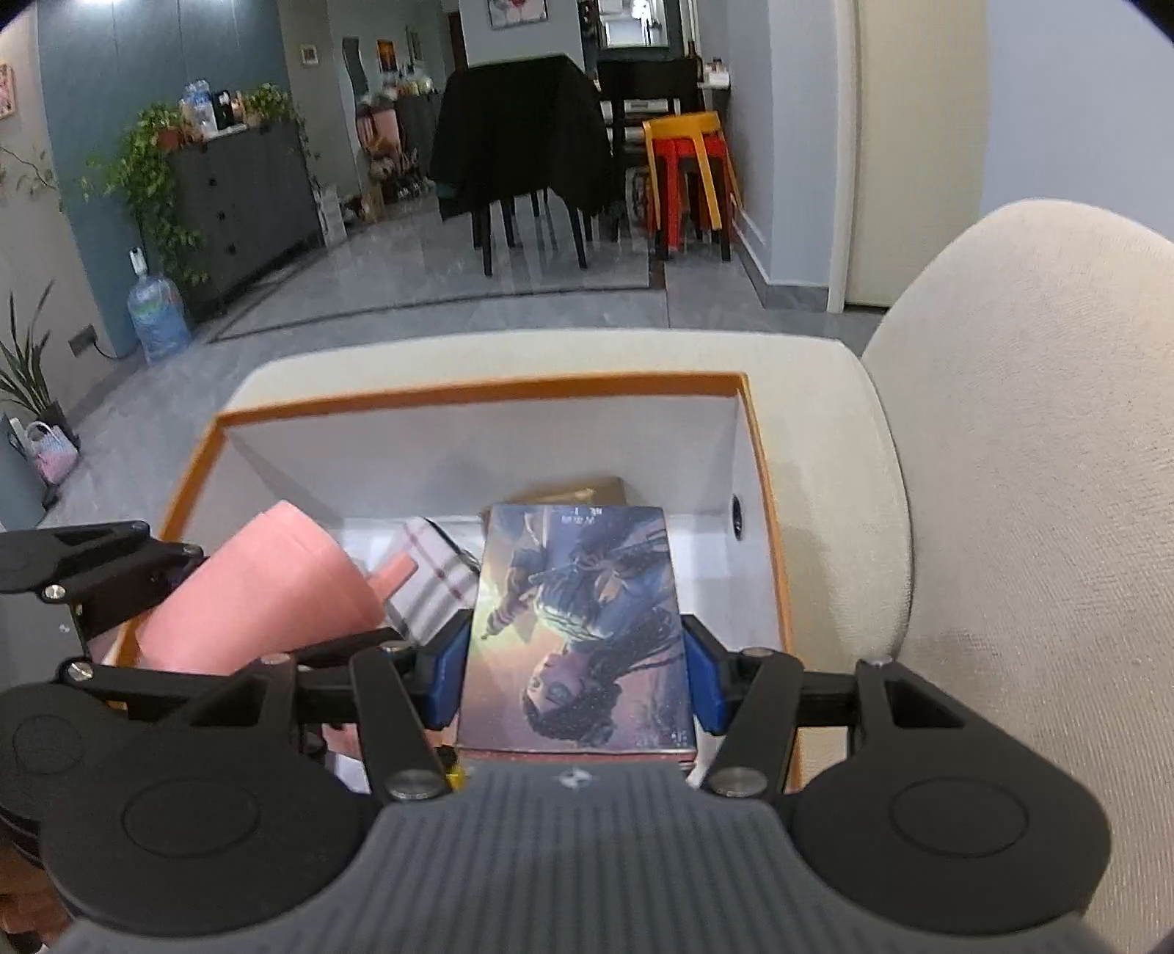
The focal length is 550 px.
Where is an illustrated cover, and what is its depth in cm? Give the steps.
Location: (580, 624)
Opposite edges: (471, 629), (682, 634)
Size in pixels = sqrt((682 - 471)^2 + (634 - 629)^2) = 211 px
True size ≈ 4.8 cm
Distance = focal length * true size / size in pixels = 550 * 4.8 / 211 = 12.5 cm
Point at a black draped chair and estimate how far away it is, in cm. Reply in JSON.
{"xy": [522, 133], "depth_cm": 155.2}
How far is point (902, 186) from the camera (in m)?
1.238
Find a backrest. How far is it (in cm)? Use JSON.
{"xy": [1028, 456], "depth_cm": 20.3}
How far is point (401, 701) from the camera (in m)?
0.076
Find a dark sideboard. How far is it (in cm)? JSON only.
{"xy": [243, 199], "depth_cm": 218.9}
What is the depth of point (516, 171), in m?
1.658
